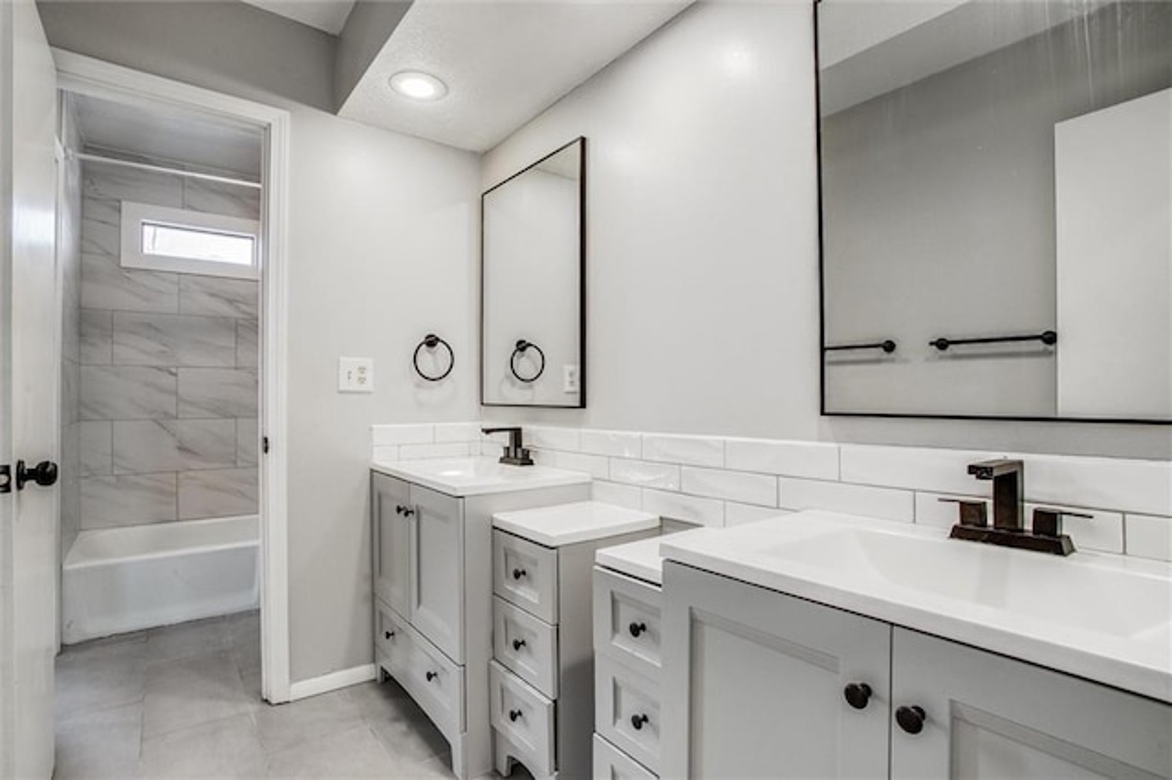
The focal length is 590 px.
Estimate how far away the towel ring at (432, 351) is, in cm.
242.9
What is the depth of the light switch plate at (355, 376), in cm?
225.4
